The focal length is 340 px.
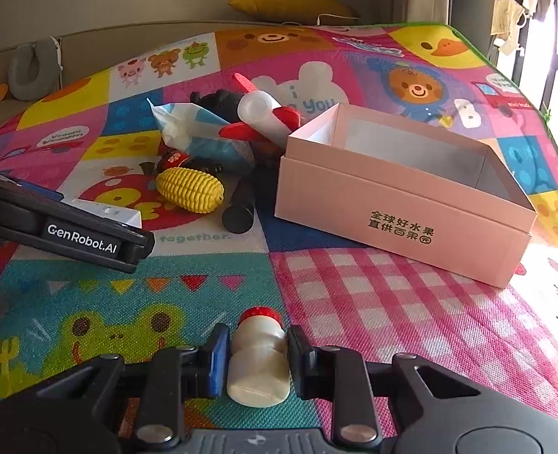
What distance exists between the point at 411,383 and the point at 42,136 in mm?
601

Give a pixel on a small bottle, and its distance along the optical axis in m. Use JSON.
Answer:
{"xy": [258, 355], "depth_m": 0.119}

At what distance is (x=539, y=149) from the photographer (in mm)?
438

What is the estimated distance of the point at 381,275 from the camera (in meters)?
0.23

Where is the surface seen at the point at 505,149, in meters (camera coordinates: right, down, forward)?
(0.348, -0.124, 0.439)

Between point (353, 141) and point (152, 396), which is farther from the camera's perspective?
point (353, 141)

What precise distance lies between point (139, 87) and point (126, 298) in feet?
1.46

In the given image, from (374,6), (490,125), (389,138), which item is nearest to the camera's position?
(389,138)

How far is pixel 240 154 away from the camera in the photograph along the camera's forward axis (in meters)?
0.32

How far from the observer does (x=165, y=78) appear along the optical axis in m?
0.51

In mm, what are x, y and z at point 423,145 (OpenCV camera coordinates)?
(176, -100, 386)

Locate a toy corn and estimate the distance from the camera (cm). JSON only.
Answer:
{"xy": [190, 190], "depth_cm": 25.9}

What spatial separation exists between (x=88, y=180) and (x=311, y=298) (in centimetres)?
25.9

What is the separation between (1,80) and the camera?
1.20m

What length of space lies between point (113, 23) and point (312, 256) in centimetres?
157.4

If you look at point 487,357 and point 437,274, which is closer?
point 487,357

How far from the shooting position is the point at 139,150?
1.294 feet

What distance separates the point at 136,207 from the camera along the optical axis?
27.6cm

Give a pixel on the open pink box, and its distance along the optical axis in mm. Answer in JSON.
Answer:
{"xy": [404, 211], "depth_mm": 235}

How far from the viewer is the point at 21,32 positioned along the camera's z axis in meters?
1.27
